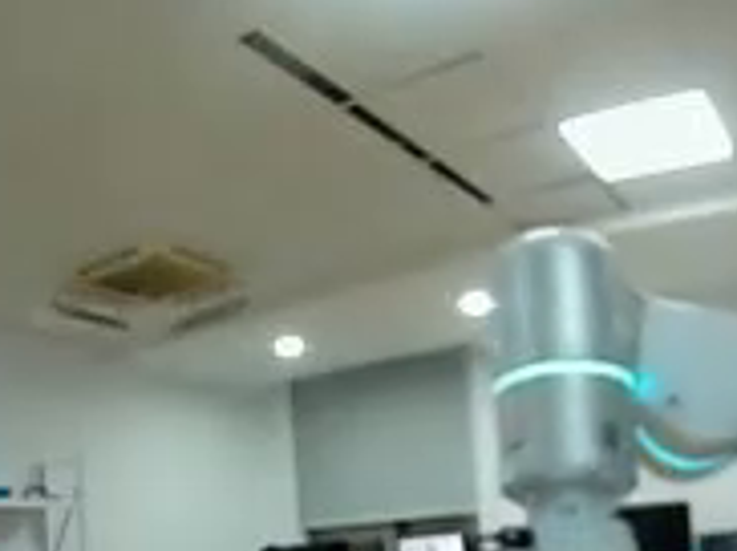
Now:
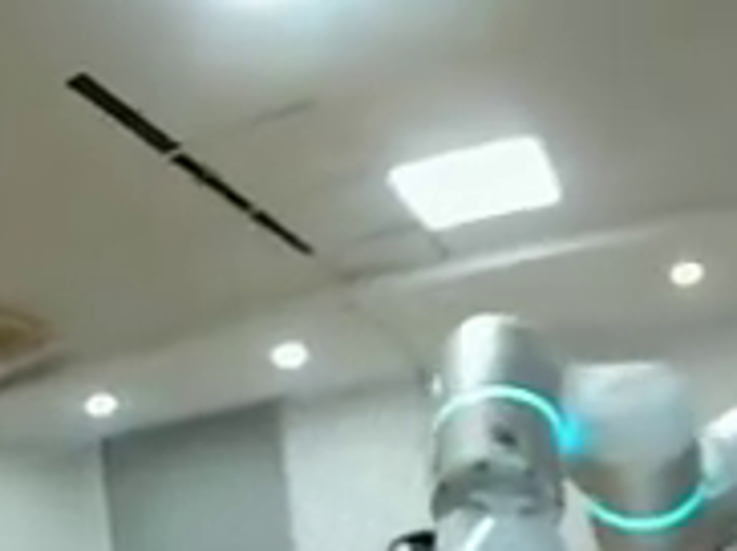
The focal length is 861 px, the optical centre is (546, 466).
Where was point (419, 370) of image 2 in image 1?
hidden
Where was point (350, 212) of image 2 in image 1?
[525, 163]
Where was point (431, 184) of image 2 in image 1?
[603, 136]
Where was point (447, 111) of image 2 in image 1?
[611, 63]
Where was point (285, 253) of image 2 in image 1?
[464, 202]
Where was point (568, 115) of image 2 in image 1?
[731, 65]
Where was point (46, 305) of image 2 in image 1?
[230, 250]
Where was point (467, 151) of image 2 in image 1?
[637, 104]
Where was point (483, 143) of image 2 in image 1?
[652, 96]
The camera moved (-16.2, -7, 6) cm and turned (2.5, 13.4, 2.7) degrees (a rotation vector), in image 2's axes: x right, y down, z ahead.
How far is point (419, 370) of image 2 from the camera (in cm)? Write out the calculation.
Match in image 1: hidden, so can't triangulate
Estimated depth ≈ 532.7 cm
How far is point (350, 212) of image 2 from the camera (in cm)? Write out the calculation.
Match in image 1: (525, 163)
Lens distortion: too large to triangulate
Estimated depth ≈ 343.2 cm
